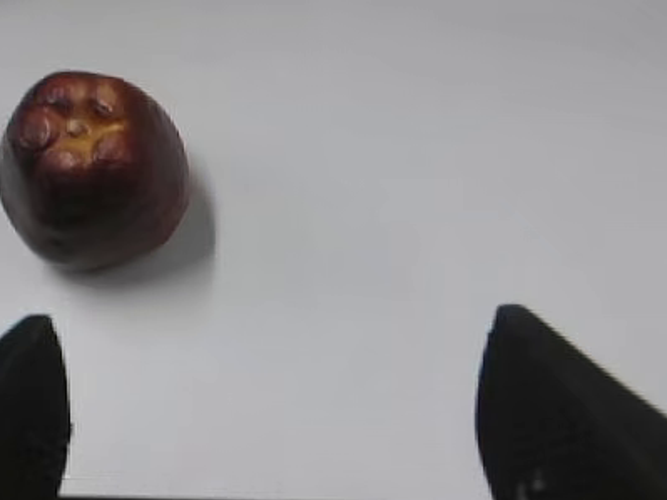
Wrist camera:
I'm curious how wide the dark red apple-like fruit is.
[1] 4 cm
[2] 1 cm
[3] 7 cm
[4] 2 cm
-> 3
